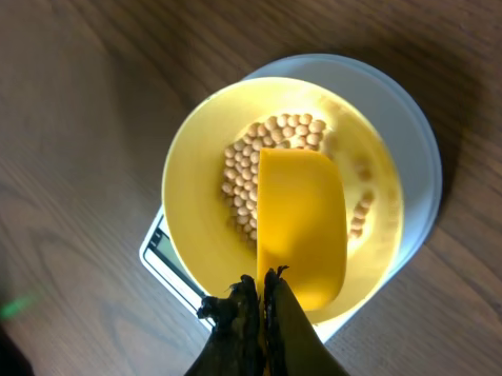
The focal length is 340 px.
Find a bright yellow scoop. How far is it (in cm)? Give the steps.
Location: (301, 197)
Endpoints: (258, 229), (347, 230)
Apparent size = √((347 − 258)² + (230 − 229)²) = 89 px
Physical size ≈ 3.3 cm
Distance from the camera = focal length × physical size ÷ apparent size = 340 × 3.3 ÷ 89 = 12.6 cm
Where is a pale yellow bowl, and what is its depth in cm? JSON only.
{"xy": [217, 258], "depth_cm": 19.6}
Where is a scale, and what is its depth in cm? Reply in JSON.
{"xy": [345, 76], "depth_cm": 18.1}
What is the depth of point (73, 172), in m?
0.326
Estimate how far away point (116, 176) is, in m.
0.305
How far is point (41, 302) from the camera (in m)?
0.377
